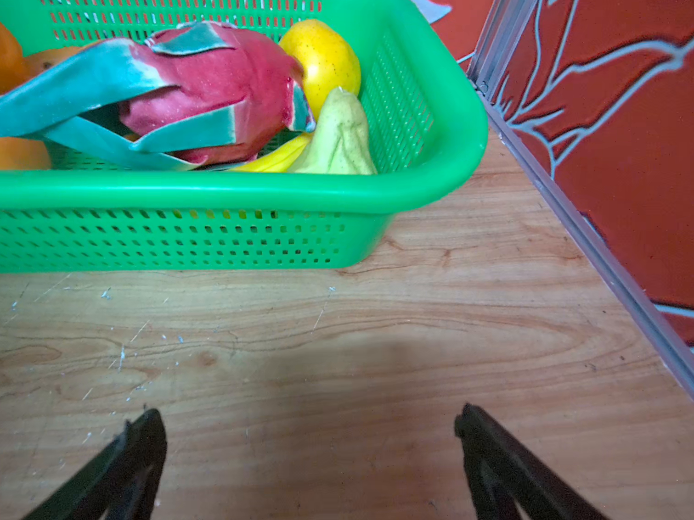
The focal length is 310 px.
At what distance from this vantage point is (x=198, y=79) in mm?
160

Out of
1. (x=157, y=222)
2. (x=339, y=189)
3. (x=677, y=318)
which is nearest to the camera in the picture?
(x=339, y=189)

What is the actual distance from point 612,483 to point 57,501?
8.41 inches

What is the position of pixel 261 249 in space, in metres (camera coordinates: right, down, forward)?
(-0.050, -0.006, 0.172)

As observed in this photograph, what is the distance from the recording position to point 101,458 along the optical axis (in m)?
0.068

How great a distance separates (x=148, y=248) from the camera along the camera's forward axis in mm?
157

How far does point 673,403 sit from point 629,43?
0.277m

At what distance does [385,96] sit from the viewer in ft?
0.770

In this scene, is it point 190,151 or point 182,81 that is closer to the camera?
point 182,81

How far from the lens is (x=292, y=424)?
154 millimetres

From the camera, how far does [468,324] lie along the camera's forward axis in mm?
199

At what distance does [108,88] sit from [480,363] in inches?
9.64

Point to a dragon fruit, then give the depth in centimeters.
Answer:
[211, 85], 16.5 centimeters

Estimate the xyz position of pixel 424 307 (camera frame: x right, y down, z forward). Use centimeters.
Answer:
(4.7, 2.8, 20.2)

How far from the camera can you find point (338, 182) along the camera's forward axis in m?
0.112

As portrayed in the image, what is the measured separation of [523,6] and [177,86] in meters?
0.423

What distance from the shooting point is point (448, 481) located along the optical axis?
0.152m

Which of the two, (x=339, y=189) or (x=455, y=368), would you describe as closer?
(x=339, y=189)
